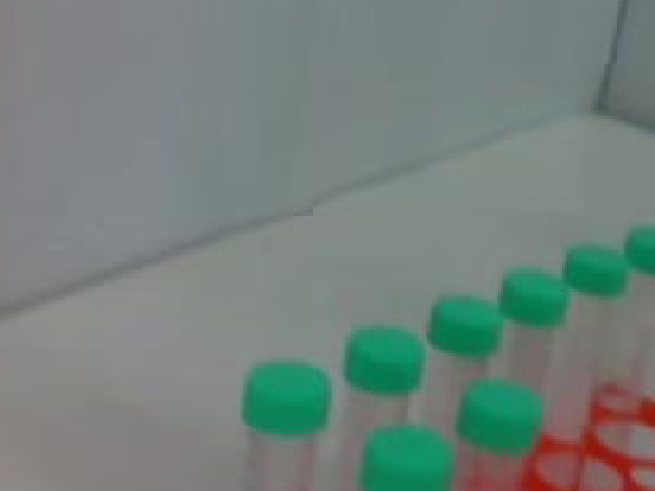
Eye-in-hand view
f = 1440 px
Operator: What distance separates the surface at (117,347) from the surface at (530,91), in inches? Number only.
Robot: 16.9
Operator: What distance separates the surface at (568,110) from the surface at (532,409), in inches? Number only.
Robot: 26.5
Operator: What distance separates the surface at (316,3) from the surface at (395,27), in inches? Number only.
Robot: 3.1
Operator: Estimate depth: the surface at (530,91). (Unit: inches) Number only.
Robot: 37.3
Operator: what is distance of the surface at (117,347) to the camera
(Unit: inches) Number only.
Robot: 24.0
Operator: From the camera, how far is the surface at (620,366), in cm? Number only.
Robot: 49.9
